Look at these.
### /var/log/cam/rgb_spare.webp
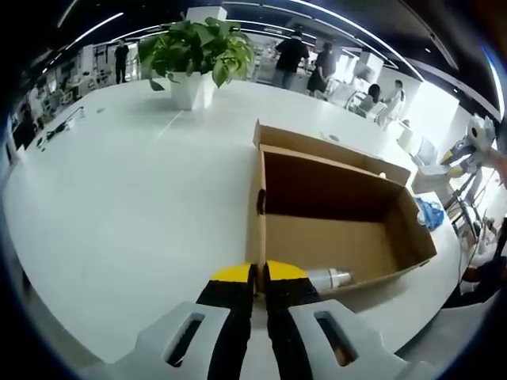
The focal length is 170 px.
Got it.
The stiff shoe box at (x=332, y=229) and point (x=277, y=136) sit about 0.211 meters from each other.
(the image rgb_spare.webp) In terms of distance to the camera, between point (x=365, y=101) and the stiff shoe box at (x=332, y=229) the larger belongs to point (x=365, y=101).
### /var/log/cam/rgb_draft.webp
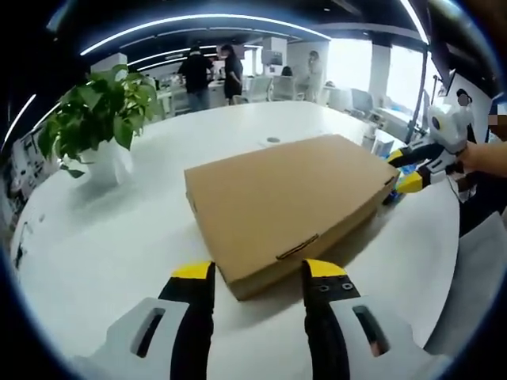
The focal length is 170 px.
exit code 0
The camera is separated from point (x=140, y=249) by 0.199 meters.
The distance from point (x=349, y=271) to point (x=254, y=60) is 6.463 meters.
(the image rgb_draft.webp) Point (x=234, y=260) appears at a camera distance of 0.111 meters.
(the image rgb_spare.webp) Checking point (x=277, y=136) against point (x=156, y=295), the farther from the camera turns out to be point (x=277, y=136).
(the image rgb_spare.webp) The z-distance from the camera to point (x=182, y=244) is 0.186 meters.
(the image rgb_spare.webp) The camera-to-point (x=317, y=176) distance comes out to 0.213 meters.
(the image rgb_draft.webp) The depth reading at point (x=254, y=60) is 4.661 meters.
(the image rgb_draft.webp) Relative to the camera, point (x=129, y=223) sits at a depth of 0.236 meters.
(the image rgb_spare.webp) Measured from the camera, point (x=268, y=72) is 2.431 meters away.
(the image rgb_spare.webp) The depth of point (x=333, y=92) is 2.065 meters.
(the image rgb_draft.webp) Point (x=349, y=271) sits 0.181 meters from the camera.
